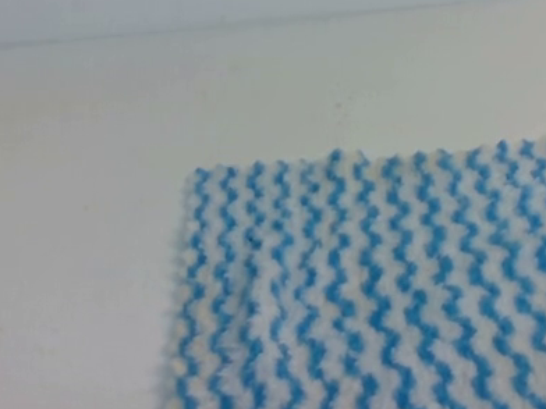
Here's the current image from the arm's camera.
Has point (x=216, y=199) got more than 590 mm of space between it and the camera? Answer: no
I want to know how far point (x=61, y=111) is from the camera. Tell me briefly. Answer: In camera coordinates, point (x=61, y=111) has a depth of 515 mm.
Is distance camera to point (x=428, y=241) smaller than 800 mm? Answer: yes
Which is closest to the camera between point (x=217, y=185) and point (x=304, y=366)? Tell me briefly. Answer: Measured from the camera, the closer of point (x=217, y=185) and point (x=304, y=366) is point (x=304, y=366).
